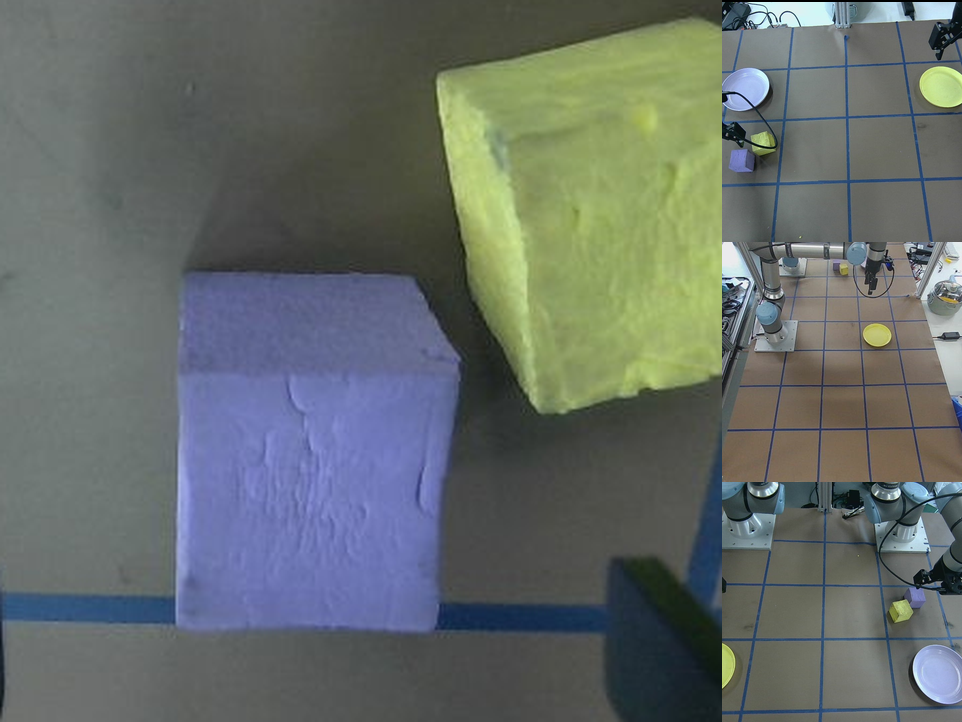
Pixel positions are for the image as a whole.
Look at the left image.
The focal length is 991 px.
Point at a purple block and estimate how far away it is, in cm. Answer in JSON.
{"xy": [318, 448], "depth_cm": 20.1}
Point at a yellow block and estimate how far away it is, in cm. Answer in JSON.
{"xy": [639, 208], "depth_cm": 18.5}
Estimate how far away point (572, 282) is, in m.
0.19
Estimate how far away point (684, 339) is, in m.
0.19
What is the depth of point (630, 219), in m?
0.19
